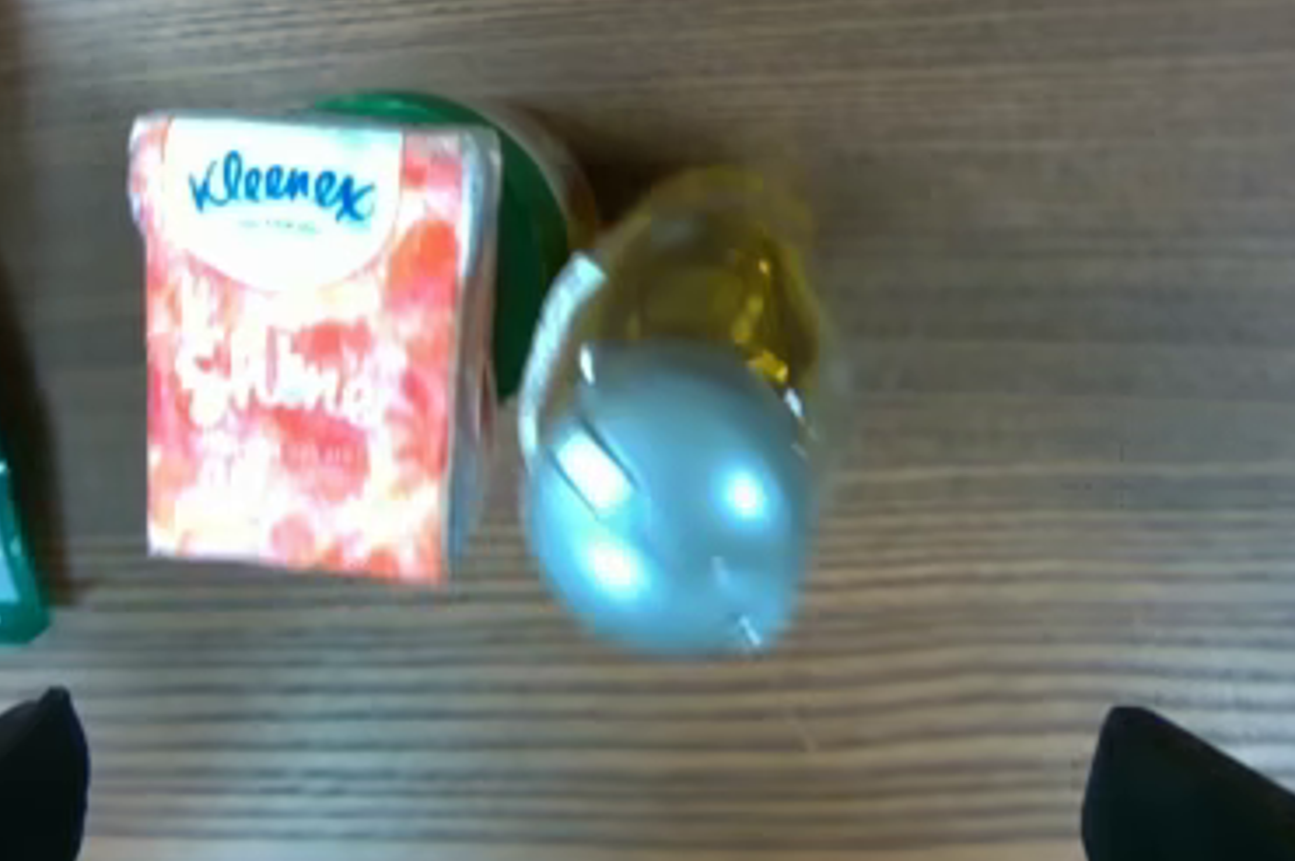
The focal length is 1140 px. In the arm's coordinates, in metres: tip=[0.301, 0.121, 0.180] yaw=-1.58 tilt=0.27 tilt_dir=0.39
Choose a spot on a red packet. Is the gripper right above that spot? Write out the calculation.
Red packet: pixel (320, 218)
Going straight down, the gripper lands at: (611, 623)
Gap right in the picture ≈ -0.049 m
Gap up in the picture ≈ 0.039 m
Picture right, in the arm's axes = (cos(yaw), sin(yaw)) = (cos(-1.58), sin(-1.58)) = (-0.009, -1.000)
Picture up, in the arm's axes = (-sin(yaw), cos(yaw)) = (1.000, -0.009)
Move = gap right × picture right + gap up × picture up = -0.049 × (-0.009, -1.000) + 0.039 × (1.000, -0.009) = (0.039, 0.049) m
Goal = tip + move = (0.301, 0.121) + (0.039, 0.049) = (0.340, 0.170) m
Length of the move = √(0.039² + 0.049²) = 0.063 m
Lined up (within 0.02 m)? 0.063 ≥ 0.02, so no
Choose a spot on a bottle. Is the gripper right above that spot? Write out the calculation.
Bottle: pixel (684, 369)
Going straight down, the gripper lands at: (611, 623)
Gap right in the picture ≈ 0.008 m
Gap up in the picture ≈ 0.026 m
Picture right, in the arm's axes = (cos(yaw), sin(yaw)) = (cos(-1.58), sin(-1.58)) = (-0.009, -1.000)
Picture up, in the arm's axes = (-sin(yaw), cos(yaw)) = (1.000, -0.009)
Move = gap right × picture right + gap up × picture up = 0.008 × (-0.009, -1.000) + 0.026 × (1.000, -0.009) = (0.026, -0.008) m
Goal = tip + move = (0.301, 0.121) + (0.026, -0.008) = (0.327, 0.113) m
Length of the move = √(0.026² + (-0.008)²) = 0.027 m
Lined up (within 0.02 m)? 0.027 ≥ 0.02, so no
